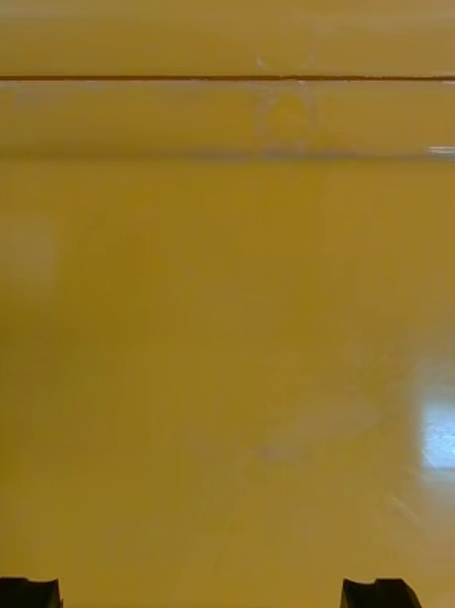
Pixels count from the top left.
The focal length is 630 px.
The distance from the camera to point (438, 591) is 281 mm.
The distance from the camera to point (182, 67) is 119 mm.
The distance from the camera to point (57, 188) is 198 mm.
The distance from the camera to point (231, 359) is 227 mm.
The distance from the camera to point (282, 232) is 205 mm.
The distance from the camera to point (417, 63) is 118 mm.
